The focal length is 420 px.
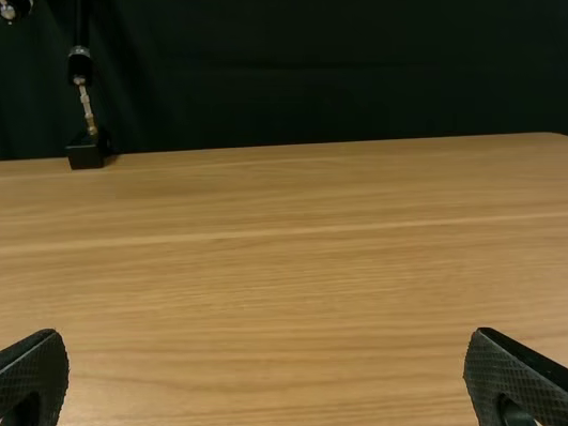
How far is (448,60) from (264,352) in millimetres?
597

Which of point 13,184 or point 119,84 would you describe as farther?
point 119,84

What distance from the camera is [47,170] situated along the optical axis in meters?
0.565

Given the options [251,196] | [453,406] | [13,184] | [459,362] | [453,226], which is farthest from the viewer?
[13,184]

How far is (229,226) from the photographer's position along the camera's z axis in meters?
0.437

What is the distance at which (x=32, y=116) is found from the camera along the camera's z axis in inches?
26.60

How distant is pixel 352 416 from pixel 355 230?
20.5 cm

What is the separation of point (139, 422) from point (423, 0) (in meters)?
0.672

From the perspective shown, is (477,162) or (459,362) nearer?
(459,362)

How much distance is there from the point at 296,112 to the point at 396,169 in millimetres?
240

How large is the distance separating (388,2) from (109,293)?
58.1 centimetres

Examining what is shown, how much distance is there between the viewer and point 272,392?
27.0cm

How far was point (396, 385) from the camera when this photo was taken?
27.5cm

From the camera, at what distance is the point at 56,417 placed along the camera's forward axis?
9.1 centimetres

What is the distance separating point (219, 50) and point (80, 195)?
1.067 ft

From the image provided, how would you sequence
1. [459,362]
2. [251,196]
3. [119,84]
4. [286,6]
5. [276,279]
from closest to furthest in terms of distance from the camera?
[459,362]
[276,279]
[251,196]
[286,6]
[119,84]

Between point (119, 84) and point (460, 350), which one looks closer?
point (460, 350)

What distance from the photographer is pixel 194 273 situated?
37.2cm

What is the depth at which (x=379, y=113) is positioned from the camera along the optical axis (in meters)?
0.726

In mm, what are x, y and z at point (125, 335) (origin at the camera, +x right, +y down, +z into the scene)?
(-120, 93, 309)

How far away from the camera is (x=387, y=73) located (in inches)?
27.27

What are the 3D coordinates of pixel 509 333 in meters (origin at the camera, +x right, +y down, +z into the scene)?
(0.164, 0.088, 0.312)

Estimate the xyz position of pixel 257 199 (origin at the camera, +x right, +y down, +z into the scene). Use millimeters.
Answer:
(-32, -16, 487)
